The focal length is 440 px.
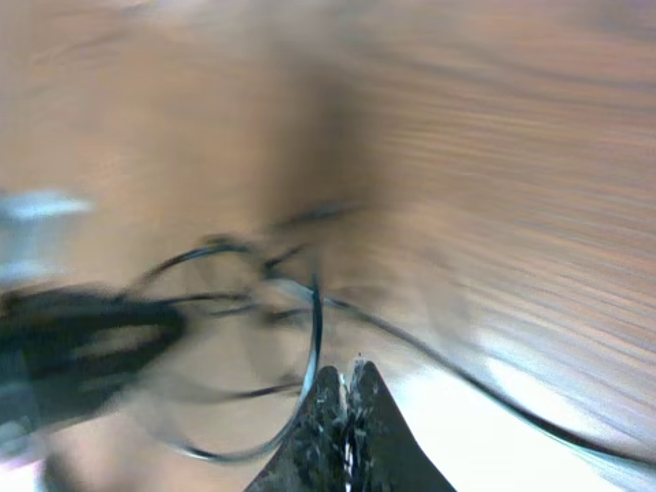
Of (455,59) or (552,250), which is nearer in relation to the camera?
(552,250)

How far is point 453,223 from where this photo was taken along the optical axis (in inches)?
10.76

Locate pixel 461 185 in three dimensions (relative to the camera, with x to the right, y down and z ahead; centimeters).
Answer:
(8.2, -3.7, 27.1)

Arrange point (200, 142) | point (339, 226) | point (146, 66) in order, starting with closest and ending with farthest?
point (339, 226), point (200, 142), point (146, 66)

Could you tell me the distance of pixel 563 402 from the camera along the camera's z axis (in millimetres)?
228

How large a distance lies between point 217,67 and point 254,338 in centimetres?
26.9

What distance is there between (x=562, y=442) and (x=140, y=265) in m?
0.464

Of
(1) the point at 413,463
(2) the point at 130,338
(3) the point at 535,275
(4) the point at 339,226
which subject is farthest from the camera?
(4) the point at 339,226

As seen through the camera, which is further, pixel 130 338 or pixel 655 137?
pixel 130 338

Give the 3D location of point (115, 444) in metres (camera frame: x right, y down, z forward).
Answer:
(-0.262, 0.245, 0.547)

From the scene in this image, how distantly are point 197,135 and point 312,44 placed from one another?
0.167 metres

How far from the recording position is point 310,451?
2.54 inches

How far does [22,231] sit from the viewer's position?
222 millimetres

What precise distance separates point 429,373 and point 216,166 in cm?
28.4

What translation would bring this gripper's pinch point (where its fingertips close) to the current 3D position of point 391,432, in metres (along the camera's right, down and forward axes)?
(0.009, -0.005, -0.026)

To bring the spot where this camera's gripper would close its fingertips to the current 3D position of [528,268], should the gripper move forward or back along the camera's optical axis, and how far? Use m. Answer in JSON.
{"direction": "forward", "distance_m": 0.148}

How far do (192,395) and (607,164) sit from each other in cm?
40.5

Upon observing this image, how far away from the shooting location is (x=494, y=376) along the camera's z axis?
0.252 m

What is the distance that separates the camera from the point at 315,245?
0.347 metres

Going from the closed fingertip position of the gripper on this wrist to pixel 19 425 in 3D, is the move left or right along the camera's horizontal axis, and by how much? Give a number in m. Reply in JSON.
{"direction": "left", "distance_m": 0.149}

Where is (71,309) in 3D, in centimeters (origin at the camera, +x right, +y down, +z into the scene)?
(-14.2, 3.5, 24.7)

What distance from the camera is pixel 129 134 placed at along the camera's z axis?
56.4cm

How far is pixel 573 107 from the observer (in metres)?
0.232

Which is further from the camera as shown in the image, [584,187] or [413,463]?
[584,187]

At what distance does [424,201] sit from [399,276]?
5.2cm

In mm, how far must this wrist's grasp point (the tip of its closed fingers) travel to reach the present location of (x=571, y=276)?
184

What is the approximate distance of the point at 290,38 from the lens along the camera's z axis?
0.378m
